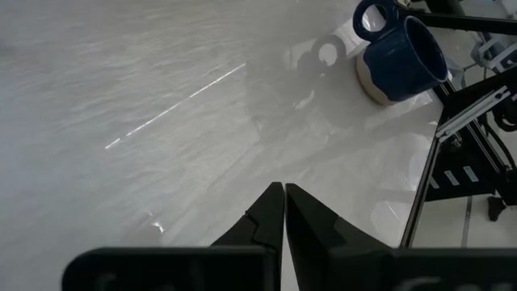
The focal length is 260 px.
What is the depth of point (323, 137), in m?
0.332
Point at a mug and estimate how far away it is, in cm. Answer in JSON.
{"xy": [401, 65], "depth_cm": 36.0}
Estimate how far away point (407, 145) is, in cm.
44.4
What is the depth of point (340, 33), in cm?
43.3
